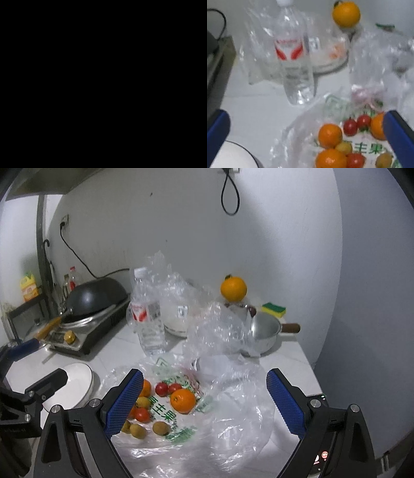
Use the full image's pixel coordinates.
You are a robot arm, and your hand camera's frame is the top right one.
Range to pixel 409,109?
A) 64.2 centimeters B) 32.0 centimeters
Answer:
B
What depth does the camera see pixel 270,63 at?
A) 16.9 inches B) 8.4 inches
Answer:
A
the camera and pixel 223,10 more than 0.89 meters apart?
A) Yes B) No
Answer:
B
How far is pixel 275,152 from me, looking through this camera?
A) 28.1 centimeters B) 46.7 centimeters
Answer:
A
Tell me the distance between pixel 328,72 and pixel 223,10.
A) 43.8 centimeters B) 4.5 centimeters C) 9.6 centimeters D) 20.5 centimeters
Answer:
A
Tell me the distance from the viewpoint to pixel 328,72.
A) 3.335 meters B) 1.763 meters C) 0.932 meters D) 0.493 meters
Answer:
D
